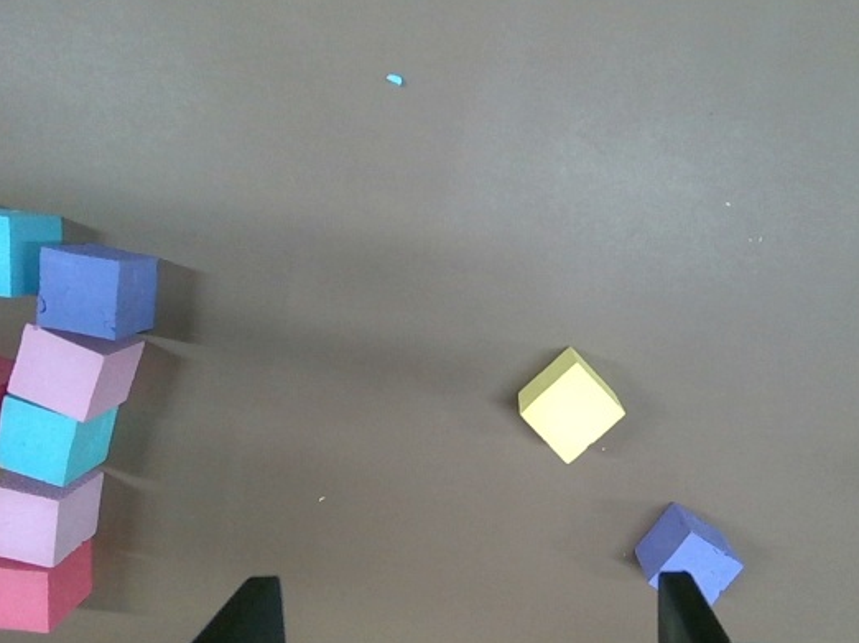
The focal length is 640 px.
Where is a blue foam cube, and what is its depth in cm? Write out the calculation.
Location: (683, 543)
Edges: (651, 530), (725, 590)
Size in pixels = √((725 − 651)² + (590 − 530)²) = 95 px
Actual size ≈ 7.8 cm
Depth = focal length × actual size / size in pixels = 640 × 7.8 / 95 = 52.5 cm
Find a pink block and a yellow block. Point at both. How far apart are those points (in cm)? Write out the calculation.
Pink block: pixel (76, 375), depth ≈ 49.1 cm
Yellow block: pixel (570, 405), depth ≈ 50.2 cm
Gap in the image plane ≈ 38.5 cm
Depth gap = 50.2 − 49.1 = 1.1 cm
Straight-line distance = √(gap in the image plane² + depth gap²) = √(38.5² + 1.1²) = 38.5 cm
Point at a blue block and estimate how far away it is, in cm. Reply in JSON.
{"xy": [99, 288], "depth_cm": 47.7}
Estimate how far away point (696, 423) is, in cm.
56.9
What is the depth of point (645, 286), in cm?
54.3
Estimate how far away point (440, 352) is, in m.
0.55
